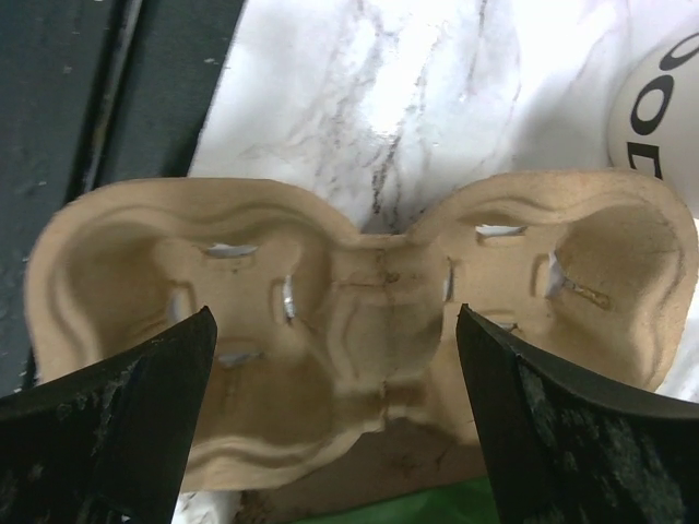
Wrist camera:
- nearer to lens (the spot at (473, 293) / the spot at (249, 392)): The spot at (249, 392)
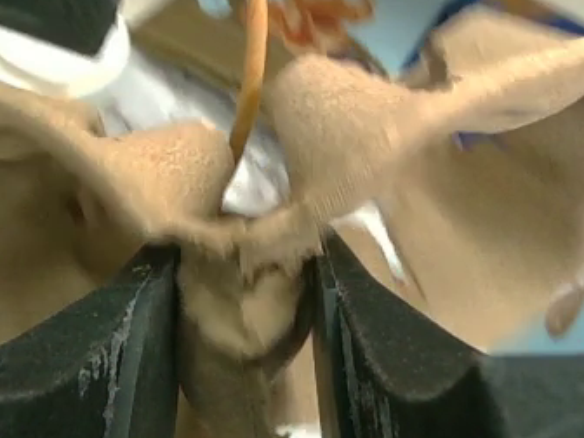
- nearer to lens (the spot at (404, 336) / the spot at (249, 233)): The spot at (404, 336)
